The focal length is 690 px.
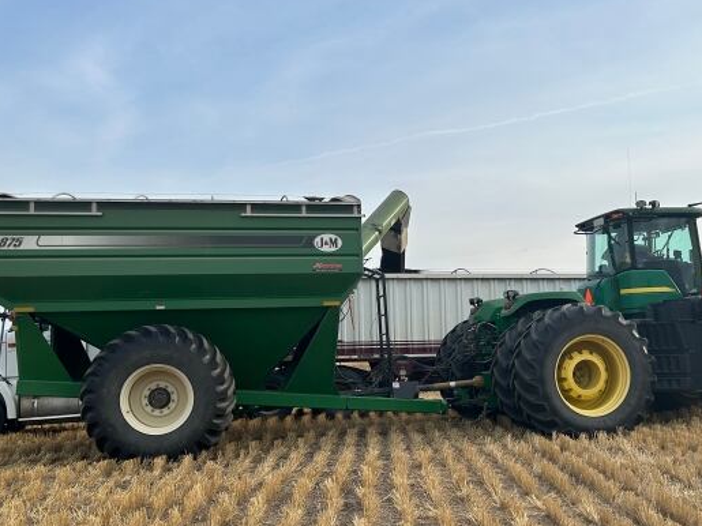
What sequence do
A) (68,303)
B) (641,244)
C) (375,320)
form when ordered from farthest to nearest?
1. (375,320)
2. (641,244)
3. (68,303)

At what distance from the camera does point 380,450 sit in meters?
6.30

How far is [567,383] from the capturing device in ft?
22.2

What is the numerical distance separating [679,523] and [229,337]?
433 cm

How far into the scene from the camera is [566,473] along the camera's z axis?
4.98 m

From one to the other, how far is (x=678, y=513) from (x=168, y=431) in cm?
418

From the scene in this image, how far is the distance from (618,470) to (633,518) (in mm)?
1096

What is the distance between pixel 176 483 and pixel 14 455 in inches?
100

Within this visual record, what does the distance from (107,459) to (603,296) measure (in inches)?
222

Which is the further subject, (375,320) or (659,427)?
(375,320)

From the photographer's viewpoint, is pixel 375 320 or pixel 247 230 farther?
pixel 375 320

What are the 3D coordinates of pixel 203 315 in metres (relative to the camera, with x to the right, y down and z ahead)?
(-1.38, 0.50, 6.54)

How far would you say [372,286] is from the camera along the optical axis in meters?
12.4

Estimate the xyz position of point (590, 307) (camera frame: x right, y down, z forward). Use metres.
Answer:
(2.40, 0.44, 6.73)

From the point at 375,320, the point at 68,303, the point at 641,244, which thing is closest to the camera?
the point at 68,303

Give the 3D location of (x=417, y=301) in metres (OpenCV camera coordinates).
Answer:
(1.26, 0.74, 12.82)

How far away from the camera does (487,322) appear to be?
7.77m

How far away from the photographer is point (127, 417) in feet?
19.8

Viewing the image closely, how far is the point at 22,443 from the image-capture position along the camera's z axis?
7.41 m

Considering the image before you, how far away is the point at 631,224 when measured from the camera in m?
7.82

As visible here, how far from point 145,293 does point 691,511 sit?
4.79 m

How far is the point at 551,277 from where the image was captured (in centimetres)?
1375

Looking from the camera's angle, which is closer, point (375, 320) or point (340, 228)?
point (340, 228)
